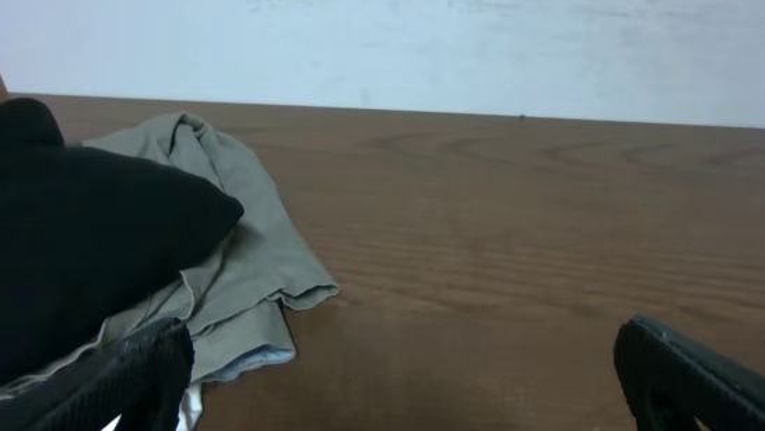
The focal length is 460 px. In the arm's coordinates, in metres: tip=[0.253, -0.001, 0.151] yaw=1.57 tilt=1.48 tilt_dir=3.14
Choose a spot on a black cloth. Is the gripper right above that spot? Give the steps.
Black cloth: at (87, 221)
Where the gripper would land: below the picture
Gap right in the picture ≈ -0.182 m
Gap up in the picture ≈ 0.147 m
Picture right, in the arm's axes = (cos(yaw), sin(yaw)) = (cos(1.57), sin(1.57)) = (0.001, 1.000)
Picture up, in the arm's axes = (-sin(yaw), cos(yaw)) = (-1.000, 0.001)
Move = gap right × picture right + gap up × picture up = -0.182 × (0.001, 1.000) + 0.147 × (-1.000, 0.001) = (-0.147, -0.182) m
Goal = tip + move = (0.253, -0.001) + (-0.147, -0.182) = (0.106, -0.183) m
Distance to move = √((-0.147)² + (-0.182)²) = 0.234 m
Lined up (within 0.02 m)? 0.234 ≥ 0.02, so no
